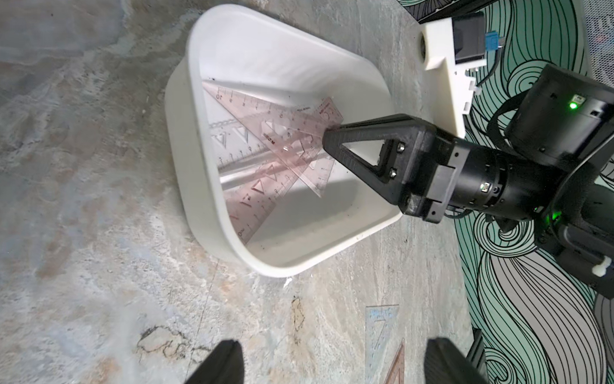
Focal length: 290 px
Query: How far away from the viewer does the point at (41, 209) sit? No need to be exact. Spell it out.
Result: sixteen centimetres
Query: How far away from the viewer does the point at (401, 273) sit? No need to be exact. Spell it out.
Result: forty-three centimetres
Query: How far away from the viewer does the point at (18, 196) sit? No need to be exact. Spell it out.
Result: fifteen centimetres
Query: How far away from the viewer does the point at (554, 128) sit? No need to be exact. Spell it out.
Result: twenty centimetres
